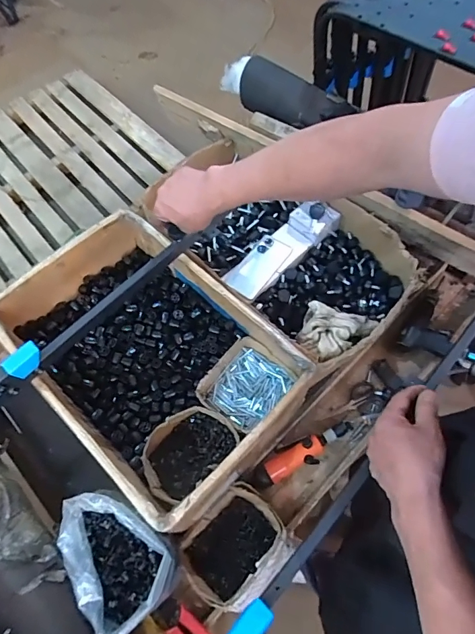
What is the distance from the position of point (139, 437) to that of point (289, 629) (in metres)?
0.863

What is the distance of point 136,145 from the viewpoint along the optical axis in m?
2.071

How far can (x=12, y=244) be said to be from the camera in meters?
1.775

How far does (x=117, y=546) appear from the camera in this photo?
62.1 cm

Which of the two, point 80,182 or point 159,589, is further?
point 80,182

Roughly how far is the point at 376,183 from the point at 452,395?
1288mm

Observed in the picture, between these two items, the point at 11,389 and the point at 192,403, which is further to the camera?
the point at 192,403

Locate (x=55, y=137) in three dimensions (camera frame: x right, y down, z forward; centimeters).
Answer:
(-93.3, -92.1, 209.0)

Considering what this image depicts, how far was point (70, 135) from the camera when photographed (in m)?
2.119

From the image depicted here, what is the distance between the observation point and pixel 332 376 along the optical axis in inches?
33.54

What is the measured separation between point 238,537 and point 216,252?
1.897 ft

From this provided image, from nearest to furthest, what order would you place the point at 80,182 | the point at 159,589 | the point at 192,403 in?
1. the point at 159,589
2. the point at 192,403
3. the point at 80,182

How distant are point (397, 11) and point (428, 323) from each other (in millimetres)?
616

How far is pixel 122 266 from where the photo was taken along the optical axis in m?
0.938

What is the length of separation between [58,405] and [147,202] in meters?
0.467

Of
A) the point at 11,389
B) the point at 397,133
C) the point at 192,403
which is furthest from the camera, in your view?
the point at 192,403

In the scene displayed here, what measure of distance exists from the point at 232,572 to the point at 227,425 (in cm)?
23.6

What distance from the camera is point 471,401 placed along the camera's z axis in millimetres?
1476

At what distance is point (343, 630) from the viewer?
851 mm

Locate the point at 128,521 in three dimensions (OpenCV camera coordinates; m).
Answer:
(-0.159, 0.299, 0.608)

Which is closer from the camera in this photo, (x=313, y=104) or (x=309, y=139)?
(x=309, y=139)

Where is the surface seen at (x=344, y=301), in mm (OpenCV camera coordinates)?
(228, -34, 877)

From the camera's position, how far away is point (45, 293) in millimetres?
838
